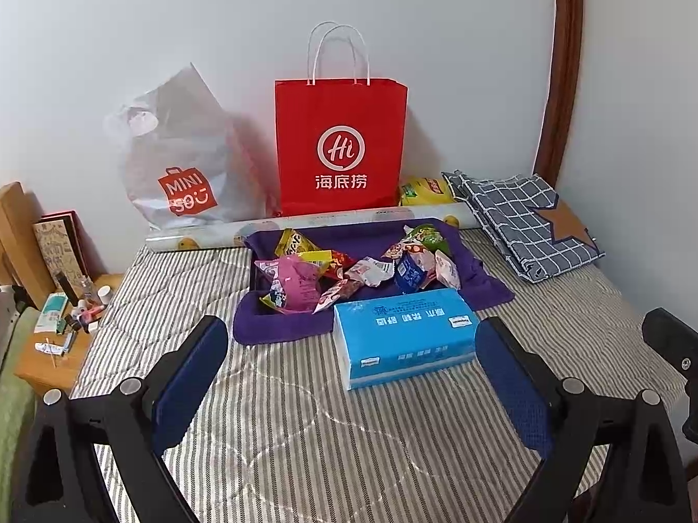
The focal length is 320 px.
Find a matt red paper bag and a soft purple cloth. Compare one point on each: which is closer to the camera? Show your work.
Matt red paper bag: at (340, 145), depth ≈ 54.9 cm
Soft purple cloth: at (481, 279), depth ≈ 42.9 cm
Comparison: 42.9 < 54.9
Answer: soft purple cloth
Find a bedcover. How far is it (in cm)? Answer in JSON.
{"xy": [305, 429], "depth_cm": 26.7}
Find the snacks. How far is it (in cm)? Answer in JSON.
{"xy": [357, 269], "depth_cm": 45.7}
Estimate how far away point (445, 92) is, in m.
0.63
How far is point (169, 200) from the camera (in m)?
0.50
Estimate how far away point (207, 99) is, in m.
0.45
